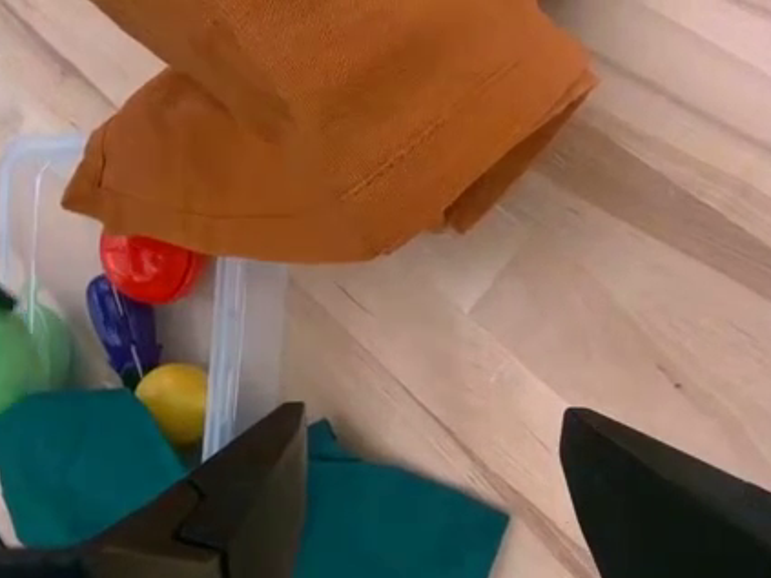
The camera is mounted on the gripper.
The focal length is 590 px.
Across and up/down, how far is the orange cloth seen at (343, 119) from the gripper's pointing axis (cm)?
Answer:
Left: 1.7 cm and up: 5.5 cm.
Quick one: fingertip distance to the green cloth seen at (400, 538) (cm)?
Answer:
About 19.4 cm.
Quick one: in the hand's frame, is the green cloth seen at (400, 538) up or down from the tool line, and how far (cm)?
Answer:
Down: 13.8 cm.
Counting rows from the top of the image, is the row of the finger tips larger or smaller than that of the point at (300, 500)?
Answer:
Smaller.
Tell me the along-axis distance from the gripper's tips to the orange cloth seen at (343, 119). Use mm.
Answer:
About 17 mm.
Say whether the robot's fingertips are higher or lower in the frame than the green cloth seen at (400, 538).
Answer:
Higher.
